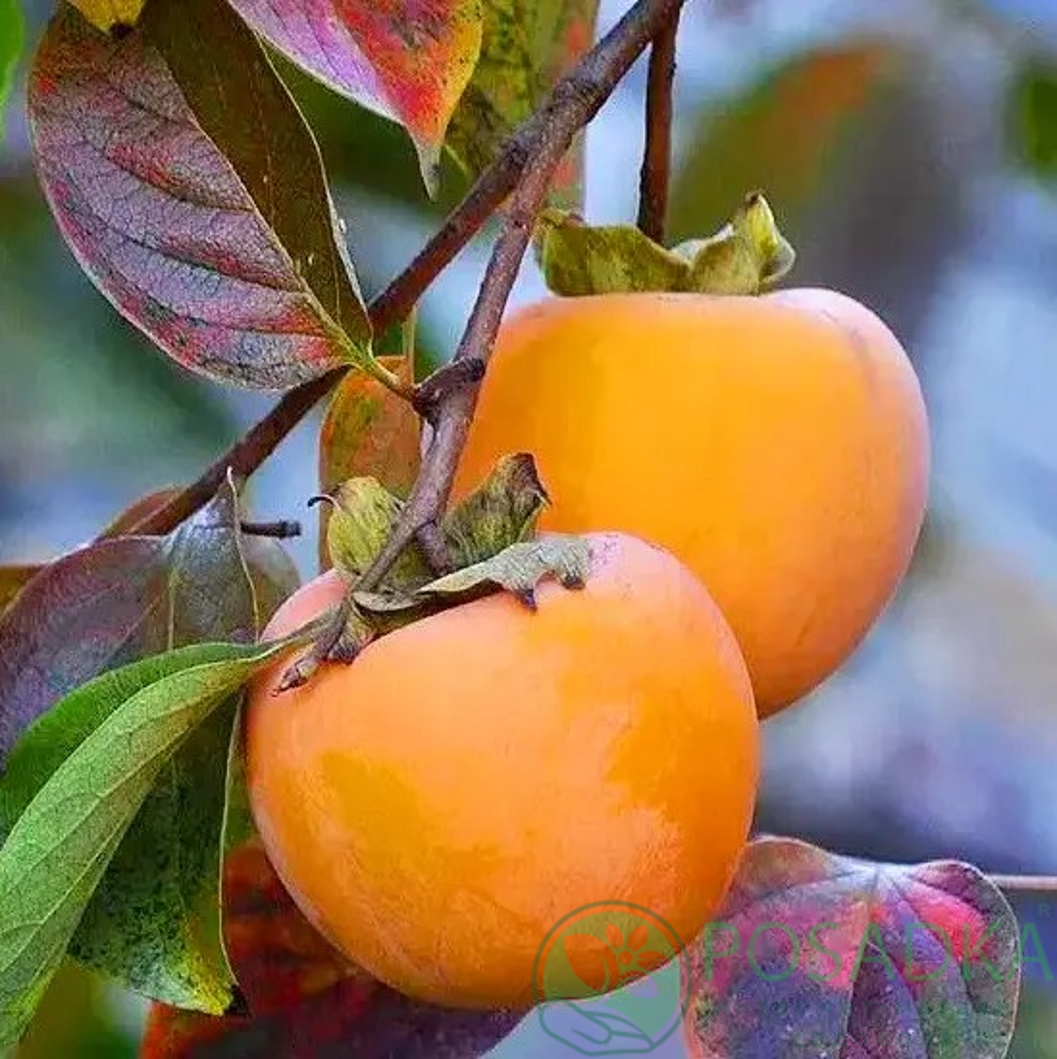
Q: What width must the gripper clear to close on the ripe persimmon located at 509,773? Roughly is fine.
A: About 7 cm
Q: How long is the dried calyx located at 470,549 at its longest point? Roughly is fine.
A: About 5 cm
Q: What's the overall length of the green calyx located at 659,264? Roughly is fine.
A: About 4 cm
